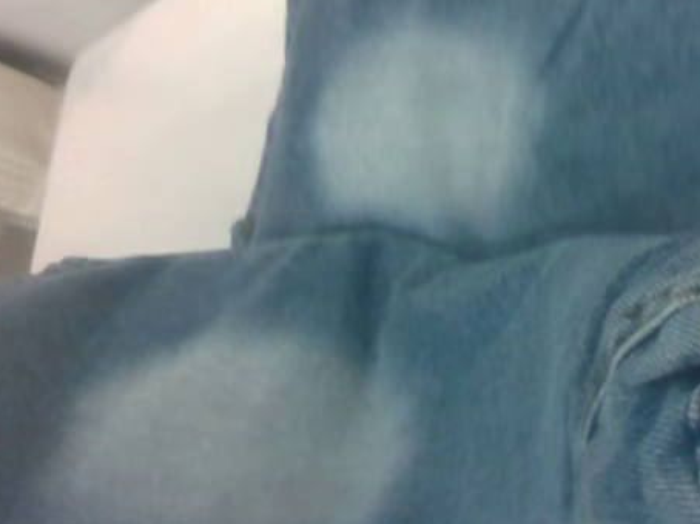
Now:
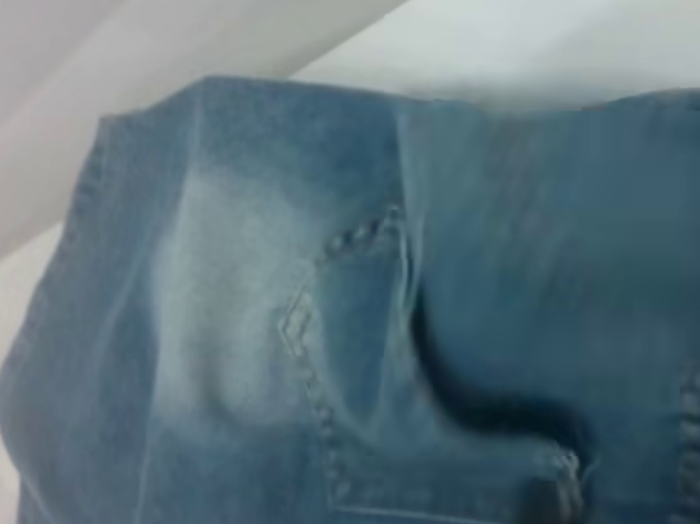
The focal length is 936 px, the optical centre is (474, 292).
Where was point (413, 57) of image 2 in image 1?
out of view
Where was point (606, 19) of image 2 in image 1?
out of view
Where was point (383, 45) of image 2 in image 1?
out of view
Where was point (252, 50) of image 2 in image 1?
out of view
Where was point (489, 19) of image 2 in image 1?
out of view
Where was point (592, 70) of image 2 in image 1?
out of view
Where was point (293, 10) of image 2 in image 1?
out of view
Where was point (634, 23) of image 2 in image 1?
out of view
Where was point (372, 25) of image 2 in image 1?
out of view
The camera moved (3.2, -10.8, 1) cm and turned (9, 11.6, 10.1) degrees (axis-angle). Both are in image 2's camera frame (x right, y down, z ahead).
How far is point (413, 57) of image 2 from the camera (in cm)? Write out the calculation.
Same point in image 1: out of view, so can't triangulate
Depth ≈ 37.6 cm
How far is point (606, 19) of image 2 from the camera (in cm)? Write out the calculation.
Same point in image 1: out of view, so can't triangulate
Depth ≈ 31.4 cm
